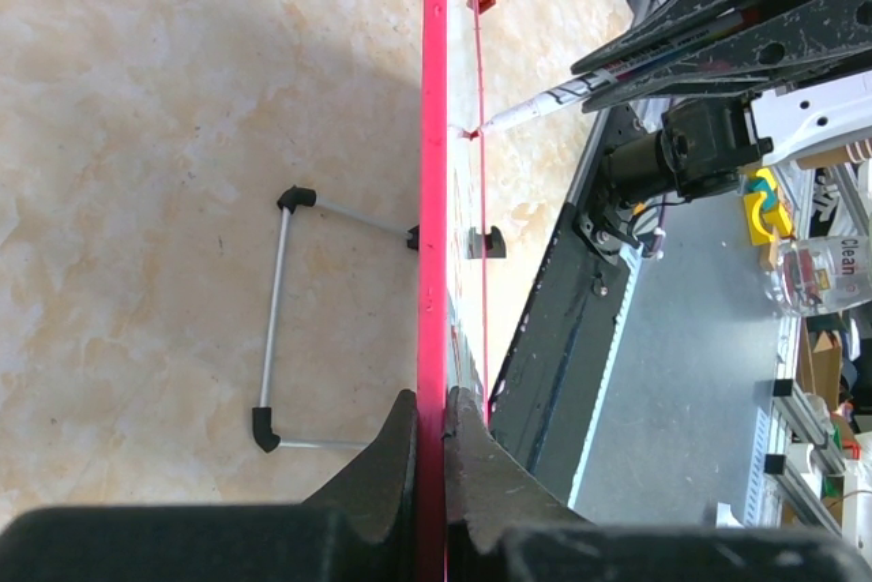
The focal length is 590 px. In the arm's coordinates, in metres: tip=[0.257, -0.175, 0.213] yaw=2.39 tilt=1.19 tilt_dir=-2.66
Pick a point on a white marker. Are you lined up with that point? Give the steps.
White marker: pixel (567, 94)
Where the gripper would land if lowered straight down: (186, 424)
Offset right in the image ≈ 0.100 m
Offset up in the image ≈ 0.142 m
Image right, in the arm's axes = (cos(yaw), sin(yaw)) = (cos(2.39), sin(2.39)) = (-0.731, 0.683)
Image up, in the arm's axes = (-sin(yaw), cos(yaw)) = (-0.683, -0.731)
Move = offset right × image right + offset up × image up = 0.100 × (-0.731, 0.683) + 0.142 × (-0.683, -0.731) = (-0.170, -0.036) m
New position = tip + move = (0.257, -0.175) + (-0.170, -0.036) = (0.087, -0.211) m
Length of the move = √((-0.170)² + (-0.036)²) = 0.174 m
Lined up (within 0.02 m)? 0.174 ≥ 0.02, so no
